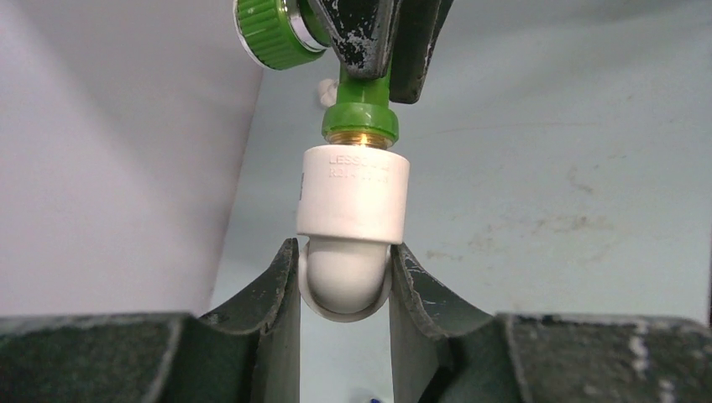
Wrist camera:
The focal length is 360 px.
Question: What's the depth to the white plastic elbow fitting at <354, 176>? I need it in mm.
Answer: 118 mm

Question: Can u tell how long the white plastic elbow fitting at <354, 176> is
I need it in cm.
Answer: 5.9 cm

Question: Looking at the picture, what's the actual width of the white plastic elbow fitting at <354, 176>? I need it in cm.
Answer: 3.6 cm

